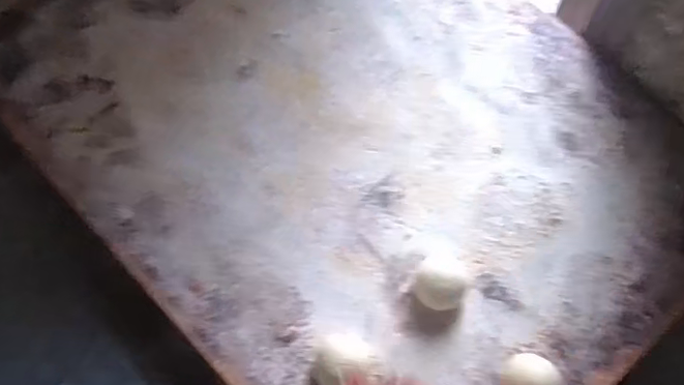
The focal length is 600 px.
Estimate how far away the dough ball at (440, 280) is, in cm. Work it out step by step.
Endpoints: (410, 283), (470, 283)
Actual size ≈ 4.7 cm
Size in pixels = 470 - 410 = 60 px
Depth = focal length · actual size / size in pixels = 600 · 4.7 / 60 = 47.0 cm
